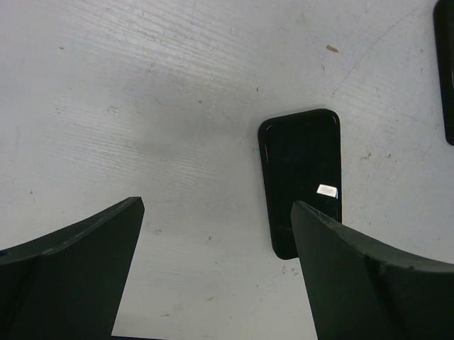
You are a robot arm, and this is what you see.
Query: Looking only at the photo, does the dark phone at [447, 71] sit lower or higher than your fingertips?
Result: higher
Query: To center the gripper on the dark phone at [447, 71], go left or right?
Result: right
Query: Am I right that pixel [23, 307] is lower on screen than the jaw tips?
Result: yes
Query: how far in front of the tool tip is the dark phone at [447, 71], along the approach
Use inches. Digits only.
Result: 6.4
